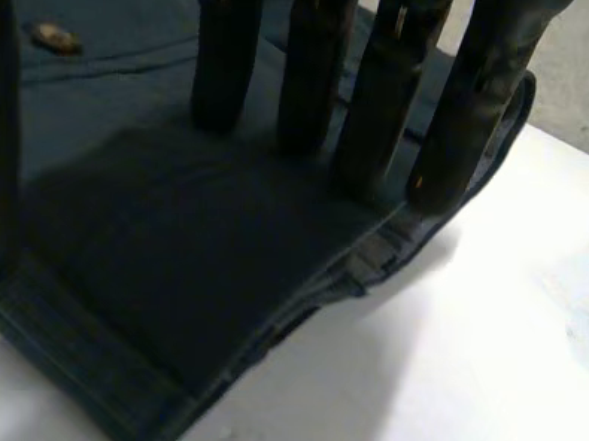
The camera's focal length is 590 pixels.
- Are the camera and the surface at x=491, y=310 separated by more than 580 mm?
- No.
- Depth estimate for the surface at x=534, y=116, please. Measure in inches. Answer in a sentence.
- The surface at x=534, y=116 sits 24.2 in from the camera.
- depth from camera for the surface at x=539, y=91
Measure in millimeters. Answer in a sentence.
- The surface at x=539, y=91 sits 606 mm from the camera.
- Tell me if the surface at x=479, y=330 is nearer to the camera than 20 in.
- Yes.
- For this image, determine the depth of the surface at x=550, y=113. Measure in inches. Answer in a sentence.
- From the lens, the surface at x=550, y=113 is about 24.0 in away.
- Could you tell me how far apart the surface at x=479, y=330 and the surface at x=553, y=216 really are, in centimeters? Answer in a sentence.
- The vector from the surface at x=479, y=330 to the surface at x=553, y=216 has a length of 18.2 cm.
